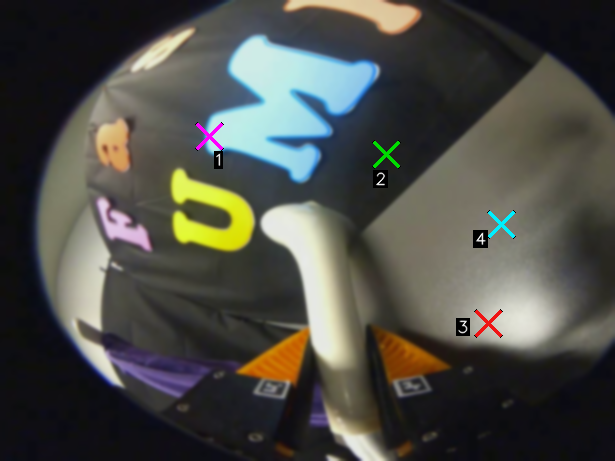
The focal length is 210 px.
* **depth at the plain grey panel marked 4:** 8.1 centimetres.
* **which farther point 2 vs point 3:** Point 2.
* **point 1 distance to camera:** 40.6 centimetres.
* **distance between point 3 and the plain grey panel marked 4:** 6.6 centimetres.
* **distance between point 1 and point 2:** 41.0 centimetres.
